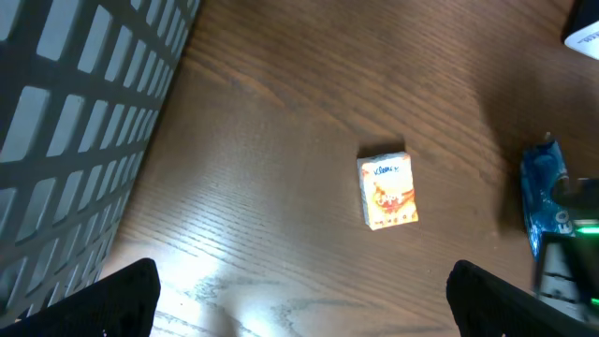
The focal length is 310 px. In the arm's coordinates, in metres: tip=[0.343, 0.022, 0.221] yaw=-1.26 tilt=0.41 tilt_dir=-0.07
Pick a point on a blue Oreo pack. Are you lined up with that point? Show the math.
Blue Oreo pack: at (544, 165)
Spot straight below the gripper: (265, 184)
Gap right in the picture ≈ 0.300 m
Gap up in the picture ≈ 0.024 m
Picture right, in the arm's axes = (cos(yaw), sin(yaw)) = (cos(-1.26), sin(-1.26)) = (0.306, -0.952)
Picture up, in the arm's axes = (-sin(yaw), cos(yaw)) = (0.952, 0.306)
Move = gap right · picture right + gap up · picture up = 0.300 · (0.306, -0.952) + 0.024 · (0.952, 0.306) = (0.115, -0.278) m
Goal = tip + move = (0.343, 0.022) + (0.115, -0.278) = (0.458, -0.256) m
Length of the move = √(0.115² + (-0.278)²) = 0.301 m
Lined up (within 0.02 m)? 0.301 ≥ 0.02, so no
